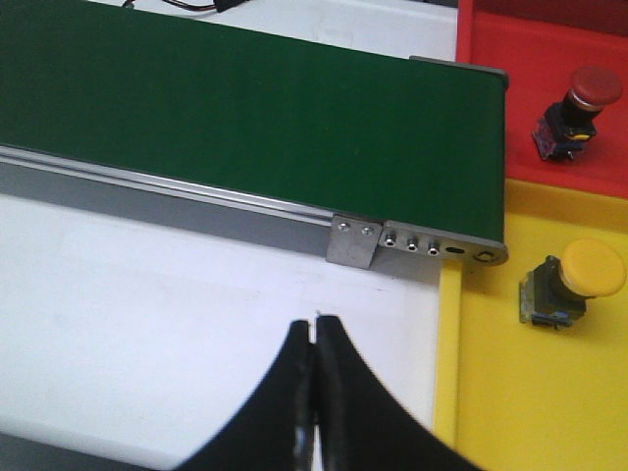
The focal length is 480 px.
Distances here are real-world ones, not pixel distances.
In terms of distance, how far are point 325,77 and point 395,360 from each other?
21.6cm

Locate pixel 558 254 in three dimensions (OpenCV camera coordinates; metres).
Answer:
(0.195, 0.024, 0.382)

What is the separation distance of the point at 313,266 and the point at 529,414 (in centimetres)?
17.7

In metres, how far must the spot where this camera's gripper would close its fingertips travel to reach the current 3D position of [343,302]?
0.243

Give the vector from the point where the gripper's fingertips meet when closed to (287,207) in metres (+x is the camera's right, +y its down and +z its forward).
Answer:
(-0.018, -0.043, 0.202)

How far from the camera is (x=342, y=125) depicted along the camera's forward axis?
0.349 meters

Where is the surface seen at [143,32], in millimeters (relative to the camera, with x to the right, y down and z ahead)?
(-132, -150, 383)

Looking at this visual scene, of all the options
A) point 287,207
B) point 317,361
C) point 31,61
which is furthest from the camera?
point 31,61

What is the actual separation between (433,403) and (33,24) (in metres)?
0.406

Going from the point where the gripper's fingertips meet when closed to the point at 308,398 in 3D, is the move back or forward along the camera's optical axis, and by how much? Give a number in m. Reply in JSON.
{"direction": "back", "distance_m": 0.035}

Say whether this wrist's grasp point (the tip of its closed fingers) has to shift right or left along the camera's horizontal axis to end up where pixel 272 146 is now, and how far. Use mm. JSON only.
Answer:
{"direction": "left", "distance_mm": 30}

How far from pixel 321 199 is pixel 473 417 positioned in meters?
0.174

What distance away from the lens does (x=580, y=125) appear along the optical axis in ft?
1.285

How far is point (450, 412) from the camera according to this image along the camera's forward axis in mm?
295

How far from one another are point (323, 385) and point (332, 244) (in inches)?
10.21

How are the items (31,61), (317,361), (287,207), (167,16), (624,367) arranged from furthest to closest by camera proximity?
(167,16) > (31,61) > (624,367) > (287,207) > (317,361)

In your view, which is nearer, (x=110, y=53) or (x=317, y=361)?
(x=317, y=361)

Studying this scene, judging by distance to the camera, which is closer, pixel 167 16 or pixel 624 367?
pixel 624 367

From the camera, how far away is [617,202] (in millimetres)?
375

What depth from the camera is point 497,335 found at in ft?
1.142

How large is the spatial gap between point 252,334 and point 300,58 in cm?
21.3

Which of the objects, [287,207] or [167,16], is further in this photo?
[167,16]

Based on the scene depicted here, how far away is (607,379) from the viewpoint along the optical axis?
33.5 centimetres

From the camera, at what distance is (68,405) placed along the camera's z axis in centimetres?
31.4

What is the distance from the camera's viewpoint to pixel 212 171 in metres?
0.324

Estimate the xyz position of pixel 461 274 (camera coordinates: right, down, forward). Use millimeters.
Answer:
(106, 35, 341)

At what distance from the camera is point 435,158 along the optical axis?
33.9 cm
